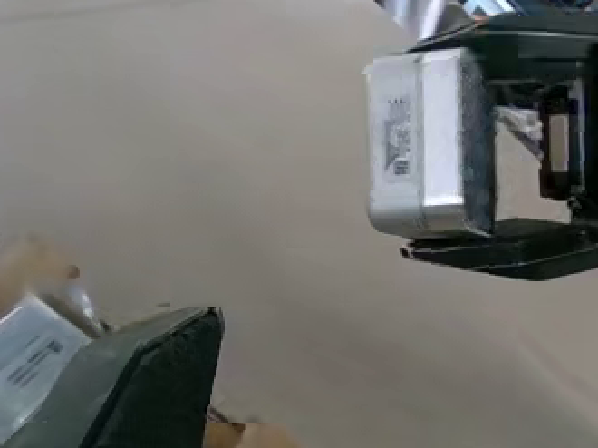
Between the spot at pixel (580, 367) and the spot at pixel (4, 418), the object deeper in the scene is the spot at pixel (580, 367).
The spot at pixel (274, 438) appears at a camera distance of 22.3 centimeters.
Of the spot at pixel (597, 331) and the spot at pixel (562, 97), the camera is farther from the spot at pixel (597, 331).
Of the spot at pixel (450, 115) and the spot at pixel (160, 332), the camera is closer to the spot at pixel (160, 332).
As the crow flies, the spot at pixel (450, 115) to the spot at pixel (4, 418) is 12.4 centimeters.
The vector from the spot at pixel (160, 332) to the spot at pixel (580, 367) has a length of 42.7 centimeters.
